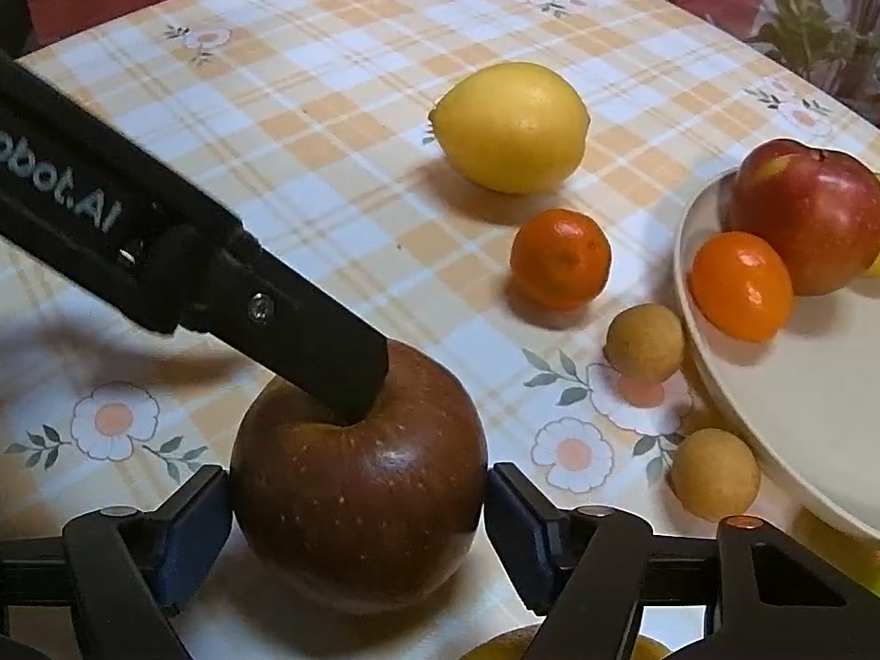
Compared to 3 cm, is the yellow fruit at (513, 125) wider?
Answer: yes
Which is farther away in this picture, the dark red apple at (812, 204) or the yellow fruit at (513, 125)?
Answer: the yellow fruit
